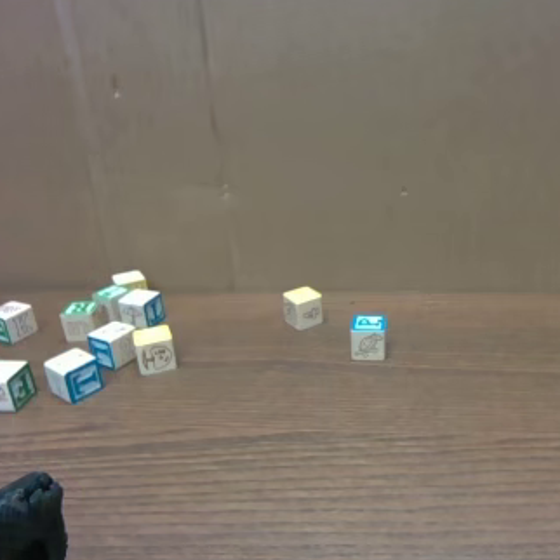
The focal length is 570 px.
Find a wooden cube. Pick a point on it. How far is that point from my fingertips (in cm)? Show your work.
Where the fingertips would meet: pixel (357, 505), depth ≈ 9.5 cm
Wooden cube: pixel (2, 385), depth ≈ 43.5 cm
Forward = object depth - fingertip depth = 43.5 - 9.5 = 34.0 cm
Right of the fingertips ≈ -27.6 cm
Down from the fingertips ≈ 3.3 cm
Total distance = √(forward² + right² + down²) = √(34.0² + (-27.6)² + 3.3²) = 43.9 cm
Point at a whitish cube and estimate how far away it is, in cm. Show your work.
Position in the image: (75, 380)
Opposite edges: (63, 353), (84, 396)
Apparent size = √((84 - 63)² + (396 - 353)²) = 48 px
Actual size ≈ 4.1 cm
Depth = focal length × actual size / apparent size = 570 × 4.1 / 48 = 48.7 cm
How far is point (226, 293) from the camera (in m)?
0.657
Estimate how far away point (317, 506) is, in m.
0.342
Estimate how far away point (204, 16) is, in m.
0.534
